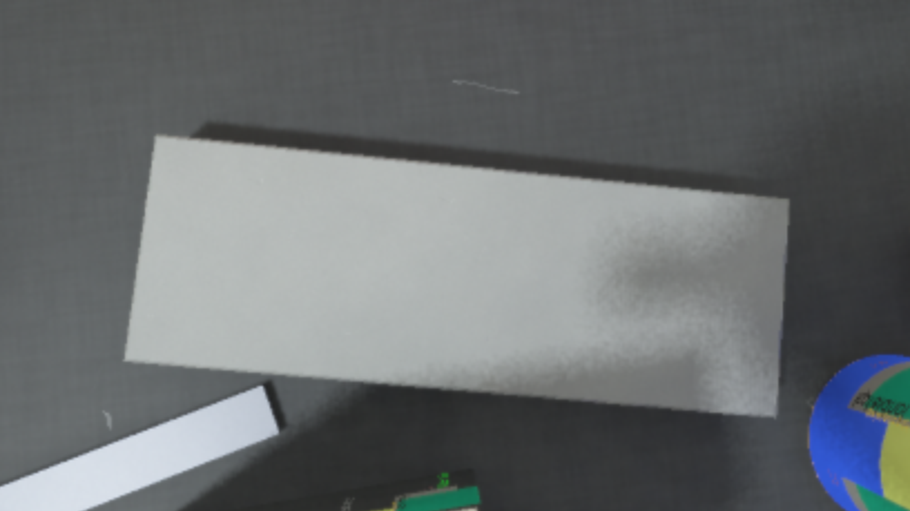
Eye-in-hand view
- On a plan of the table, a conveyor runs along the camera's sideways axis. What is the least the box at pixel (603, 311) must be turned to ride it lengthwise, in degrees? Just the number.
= 6
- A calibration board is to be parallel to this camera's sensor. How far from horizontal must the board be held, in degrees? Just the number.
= 2
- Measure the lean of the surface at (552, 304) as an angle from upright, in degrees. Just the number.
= 90
